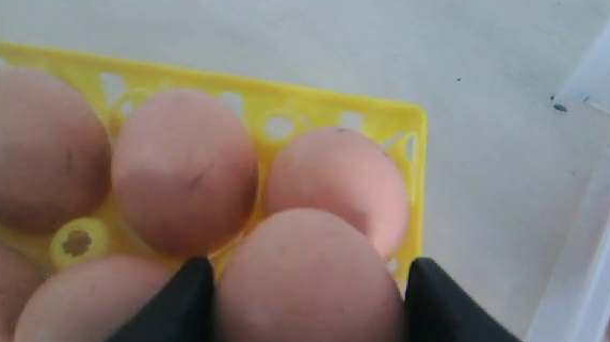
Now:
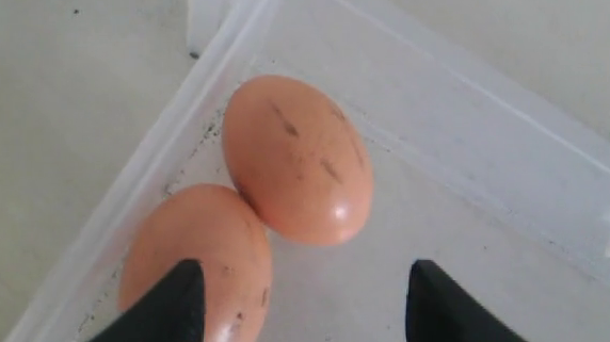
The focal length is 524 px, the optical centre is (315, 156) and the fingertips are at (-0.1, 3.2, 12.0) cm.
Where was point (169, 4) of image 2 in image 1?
[527, 72]
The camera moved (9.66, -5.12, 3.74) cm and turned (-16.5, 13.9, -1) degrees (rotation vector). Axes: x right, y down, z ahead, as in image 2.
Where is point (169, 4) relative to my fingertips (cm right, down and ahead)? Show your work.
Same point in image 1: (527, 72)
Lens distortion: small
Without the rotation = (527, 72) rotated by (16.5, -13.9, 1) degrees = (404, -81)
Disparity in x = 404 - 169 = 235 px
Pixels from centre = 404 - 315 = 89 px
Depth = (focal length * move right - pixels from centre * move ahead) / disparity = (524 * 9.66 - 89 * 3.74) / 235 = (5061.84 - 332.86) / 235 = 4728.98 / 235 = 20.1 cm
Right of the camera = (x - centre x) * depth / focal length = (169 - 315) * 20.1 / 524 = -5.6 cm
Down from the camera = (y - centre y) * depth / focal length = (4 - 156) * 20.1 / 524 = -5.8 cm
From the fingertips = (right, down, depth) - fingertips = (-5.6, -5.8, 20.1) - (-0.1, 3.2, 12.0) = (-5.5, -9.0, 8.1) cm
Would closing now pinch that exact spot? no
